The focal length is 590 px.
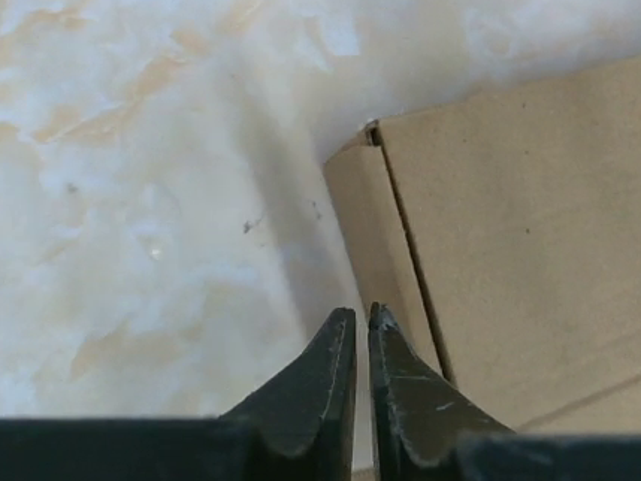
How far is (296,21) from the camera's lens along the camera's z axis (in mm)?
196

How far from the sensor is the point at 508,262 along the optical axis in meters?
0.154

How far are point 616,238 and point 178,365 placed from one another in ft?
0.456

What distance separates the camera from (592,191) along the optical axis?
16.0cm

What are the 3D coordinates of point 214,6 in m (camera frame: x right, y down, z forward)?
(-0.034, -0.075, 0.191)

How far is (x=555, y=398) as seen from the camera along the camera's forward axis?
15.5cm

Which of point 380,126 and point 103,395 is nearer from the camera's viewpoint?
point 380,126

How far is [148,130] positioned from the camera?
0.187m

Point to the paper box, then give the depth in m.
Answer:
(604,215), 0.161 m

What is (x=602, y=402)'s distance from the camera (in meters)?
0.158

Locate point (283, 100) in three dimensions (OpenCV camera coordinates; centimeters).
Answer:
(-1.2, -4.6, 19.6)

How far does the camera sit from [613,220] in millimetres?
161

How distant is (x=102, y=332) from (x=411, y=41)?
0.142 meters

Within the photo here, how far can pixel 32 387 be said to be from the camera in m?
0.181

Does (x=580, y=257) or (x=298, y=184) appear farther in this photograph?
(x=298, y=184)

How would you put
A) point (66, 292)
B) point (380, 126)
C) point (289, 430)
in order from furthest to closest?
point (66, 292) → point (380, 126) → point (289, 430)

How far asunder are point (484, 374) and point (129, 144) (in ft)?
0.415

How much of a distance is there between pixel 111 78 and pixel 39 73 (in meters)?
0.020
